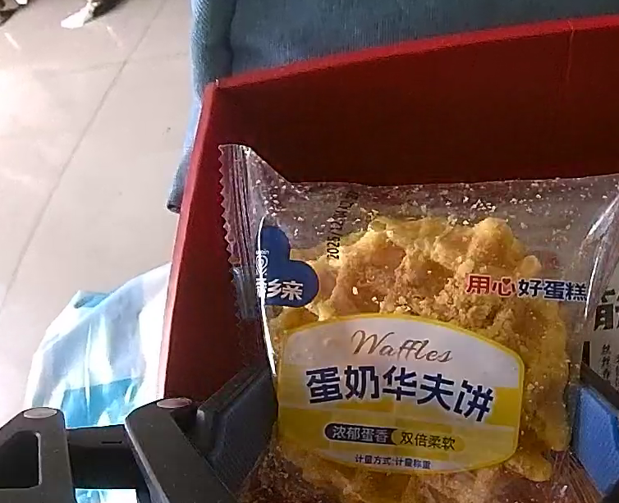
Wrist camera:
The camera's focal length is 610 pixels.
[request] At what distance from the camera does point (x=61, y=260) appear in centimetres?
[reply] 72.5
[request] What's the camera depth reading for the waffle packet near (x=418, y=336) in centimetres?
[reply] 12.7
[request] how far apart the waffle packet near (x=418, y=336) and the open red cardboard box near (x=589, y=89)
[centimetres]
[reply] 10.2
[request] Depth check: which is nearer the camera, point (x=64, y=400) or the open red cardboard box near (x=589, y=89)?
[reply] open red cardboard box near (x=589, y=89)
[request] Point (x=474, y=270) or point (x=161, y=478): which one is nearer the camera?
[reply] point (x=161, y=478)
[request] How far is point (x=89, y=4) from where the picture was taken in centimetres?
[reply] 100.6
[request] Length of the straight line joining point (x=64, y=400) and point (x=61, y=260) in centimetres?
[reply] 50.1
